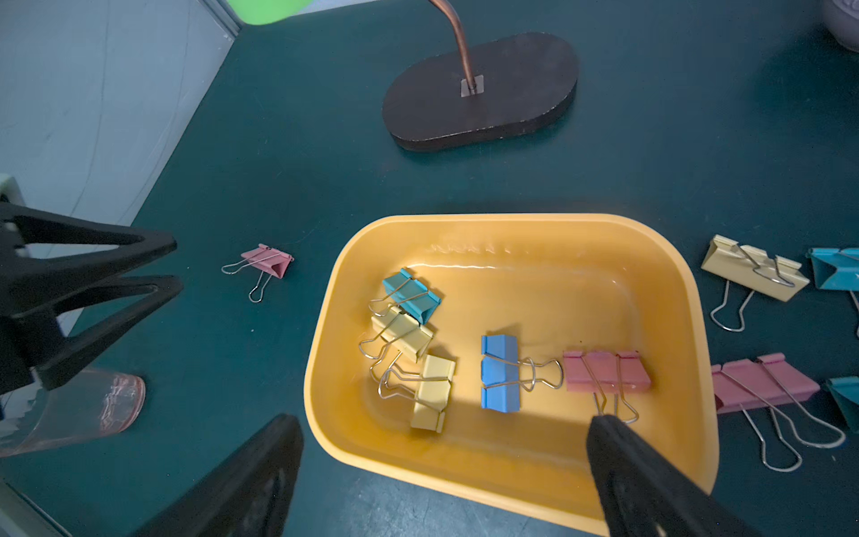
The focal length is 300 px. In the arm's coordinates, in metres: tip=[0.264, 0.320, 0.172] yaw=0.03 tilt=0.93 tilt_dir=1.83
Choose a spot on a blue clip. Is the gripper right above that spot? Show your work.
Blue clip: at (407, 291)
Going straight down, the gripper lands at: (494, 422)
Error right in the picture ≈ -0.071 m
Error up in the picture ≈ 0.101 m
Picture right, in the arm's axes = (cos(yaw), sin(yaw)) = (cos(0.03), sin(0.03)) = (1.000, 0.030)
Picture up, in the arm's axes = (-sin(yaw), cos(yaw)) = (-0.030, 1.000)
Move = error right × picture right + error up × picture up = -0.071 × (1.000, 0.030) + 0.101 × (-0.030, 1.000) = (-0.074, 0.099) m
Target = tip + move = (0.264, 0.320) + (-0.074, 0.099) = (0.190, 0.419) m
Distance to move = √((-0.074)² + 0.099²) = 0.124 m
Lined up (within 0.02 m)? 0.124 ≥ 0.02, so no
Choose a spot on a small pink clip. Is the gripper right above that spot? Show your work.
Small pink clip: at (266, 258)
Going straight down, the gripper lands at: (494, 422)
Error right in the picture ≈ -0.249 m
Error up in the picture ≈ 0.156 m
Picture right, in the arm's axes = (cos(yaw), sin(yaw)) = (cos(0.03), sin(0.03)) = (1.000, 0.030)
Picture up, in the arm's axes = (-sin(yaw), cos(yaw)) = (-0.030, 1.000)
Move = error right × picture right + error up × picture up = -0.249 × (1.000, 0.030) + 0.156 × (-0.030, 1.000) = (-0.254, 0.149) m
Target = tip + move = (0.264, 0.320) + (-0.254, 0.149) = (0.010, 0.469) m
Distance to move = √((-0.254)² + 0.149²) = 0.294 m
Lined up (within 0.02 m)? 0.294 ≥ 0.02, so no
